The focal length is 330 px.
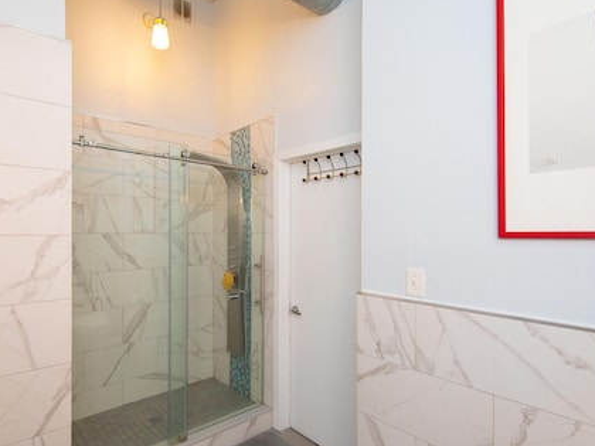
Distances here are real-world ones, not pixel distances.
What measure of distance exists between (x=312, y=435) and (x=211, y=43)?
318 centimetres

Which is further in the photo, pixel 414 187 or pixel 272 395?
pixel 272 395

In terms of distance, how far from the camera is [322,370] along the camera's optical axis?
2.13 meters

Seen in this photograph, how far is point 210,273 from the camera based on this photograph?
8.03 feet

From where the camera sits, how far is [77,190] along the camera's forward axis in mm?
1916

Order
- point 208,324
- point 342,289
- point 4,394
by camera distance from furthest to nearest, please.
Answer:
point 208,324
point 342,289
point 4,394

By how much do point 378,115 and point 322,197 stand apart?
2.43 feet

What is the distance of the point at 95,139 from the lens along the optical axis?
209cm

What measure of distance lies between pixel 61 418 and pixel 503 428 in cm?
170

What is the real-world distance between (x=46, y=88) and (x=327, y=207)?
1595 mm

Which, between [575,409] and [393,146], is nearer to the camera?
[575,409]

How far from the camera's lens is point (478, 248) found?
1.29 meters

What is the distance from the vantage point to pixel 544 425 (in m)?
1.13

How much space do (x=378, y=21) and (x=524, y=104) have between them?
0.73 m

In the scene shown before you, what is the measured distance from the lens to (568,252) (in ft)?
3.71

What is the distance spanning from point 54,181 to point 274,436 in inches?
80.2

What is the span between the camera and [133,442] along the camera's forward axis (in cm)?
174

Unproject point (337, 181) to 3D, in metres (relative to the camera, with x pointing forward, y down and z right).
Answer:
(2.12, -0.25, 0.22)

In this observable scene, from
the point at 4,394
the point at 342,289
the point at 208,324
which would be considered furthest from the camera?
the point at 208,324

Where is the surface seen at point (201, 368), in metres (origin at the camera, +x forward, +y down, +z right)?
(2.41, 1.14, -0.77)

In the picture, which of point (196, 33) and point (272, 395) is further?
point (196, 33)

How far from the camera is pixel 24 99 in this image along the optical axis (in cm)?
118

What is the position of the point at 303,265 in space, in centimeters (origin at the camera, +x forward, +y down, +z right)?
(228, 30, 1)
